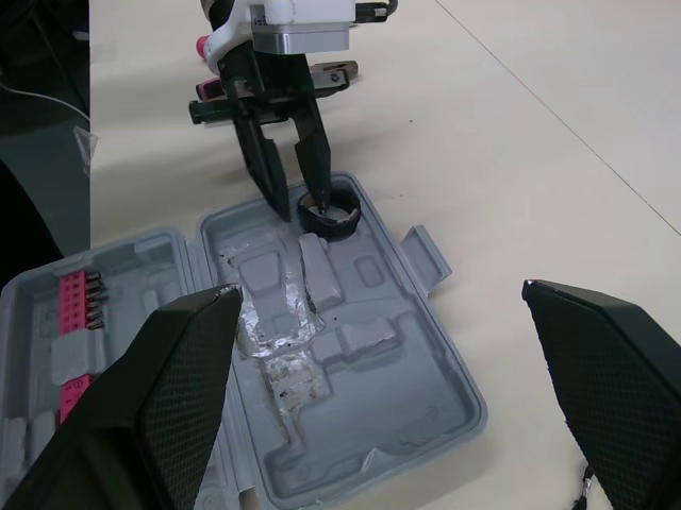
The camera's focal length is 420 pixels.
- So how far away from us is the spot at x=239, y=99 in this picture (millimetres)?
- 255 millimetres.
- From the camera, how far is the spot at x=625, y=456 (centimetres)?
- 6.8 centimetres.
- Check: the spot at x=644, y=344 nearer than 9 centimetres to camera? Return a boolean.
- True
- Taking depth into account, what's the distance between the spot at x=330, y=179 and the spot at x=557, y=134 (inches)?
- 8.3 inches.
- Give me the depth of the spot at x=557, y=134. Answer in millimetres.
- 357 millimetres.
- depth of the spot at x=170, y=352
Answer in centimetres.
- 6.6 centimetres.
